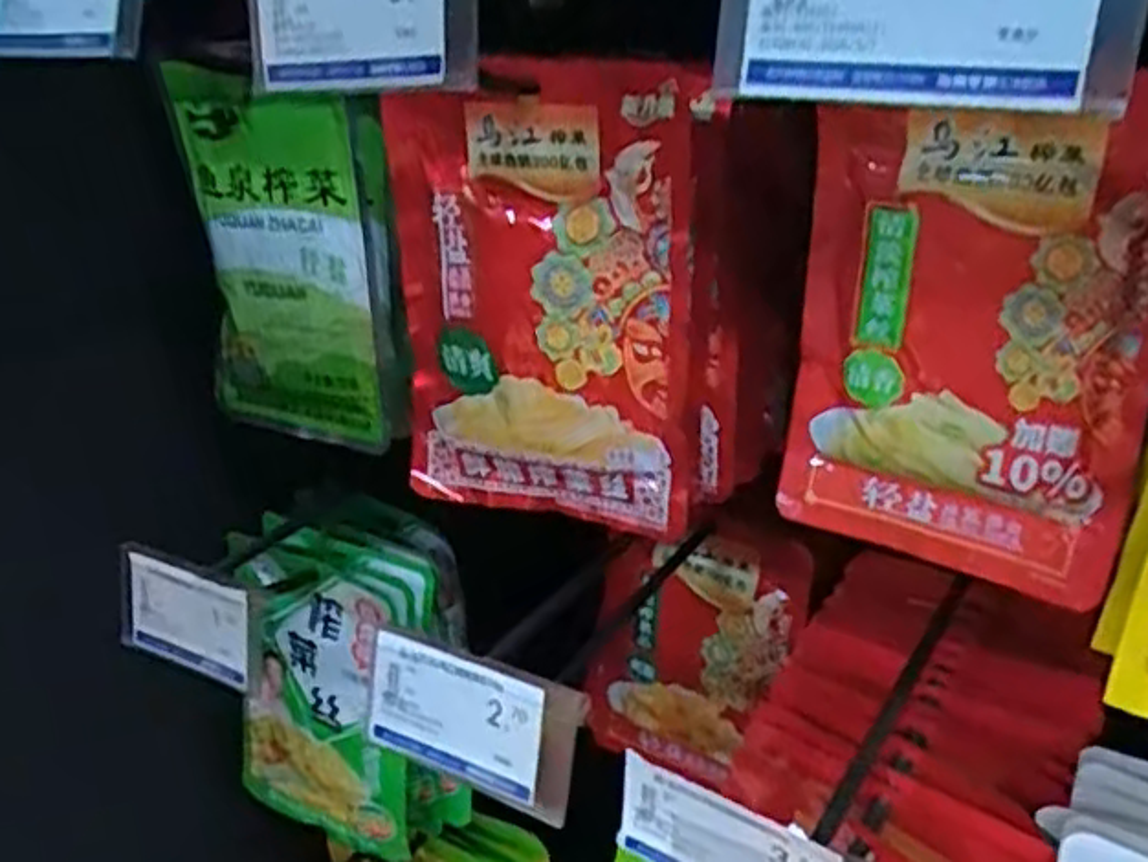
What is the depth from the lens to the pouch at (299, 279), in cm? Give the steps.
Edge pixels: (248, 79), (313, 439)
True size across the view ~ 14.9 cm
Size in pixels = sqrt((313 - 248)**2 + (439 - 79)**2) = 366 px
Focal length ~ 1030 px
Depth = focal length * true size / size in pixels = 1030 * 14.9 / 366 = 41.9 cm
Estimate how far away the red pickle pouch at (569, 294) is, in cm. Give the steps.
Edge pixels: (553, 59), (556, 513)
True size across the view ~ 15.9 cm
Size in pixels = sqrt((556 - 553)**2 + (513 - 59)**2) = 454 px
Depth = focal length * true size / size in pixels = 1030 * 15.9 / 454 = 36.1 cm
